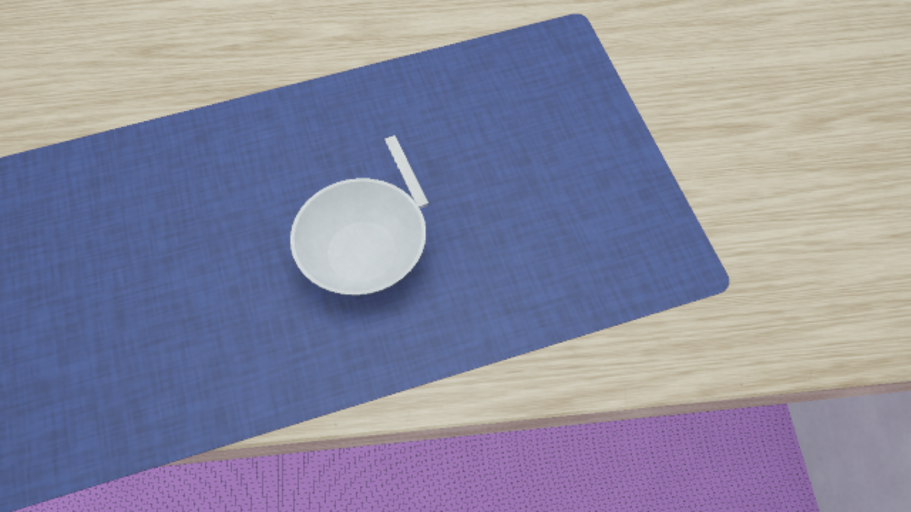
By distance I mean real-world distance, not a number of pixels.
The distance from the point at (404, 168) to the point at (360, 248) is 0.089 m.
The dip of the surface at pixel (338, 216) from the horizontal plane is 42 degrees.
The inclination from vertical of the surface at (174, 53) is 90 degrees.
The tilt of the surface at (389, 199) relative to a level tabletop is 58 degrees.
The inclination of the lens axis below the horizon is 60 degrees.
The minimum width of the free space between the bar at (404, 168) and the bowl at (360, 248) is 0.022 m.
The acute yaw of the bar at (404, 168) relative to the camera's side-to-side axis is 67 degrees.
